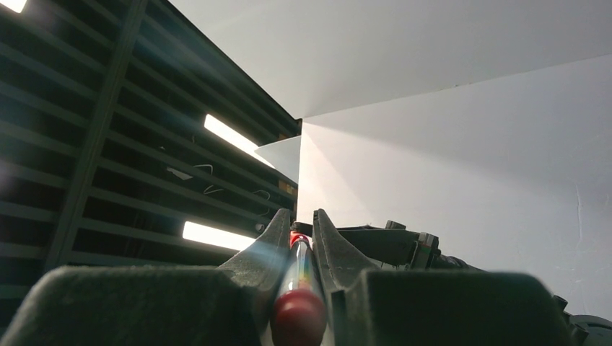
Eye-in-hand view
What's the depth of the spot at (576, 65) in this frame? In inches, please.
24.9

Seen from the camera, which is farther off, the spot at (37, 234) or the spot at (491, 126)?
spot at (37, 234)

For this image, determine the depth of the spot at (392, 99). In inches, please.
32.4

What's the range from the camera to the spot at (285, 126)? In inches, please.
117.1

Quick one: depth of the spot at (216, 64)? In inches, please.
90.6

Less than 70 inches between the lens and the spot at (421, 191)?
Yes.

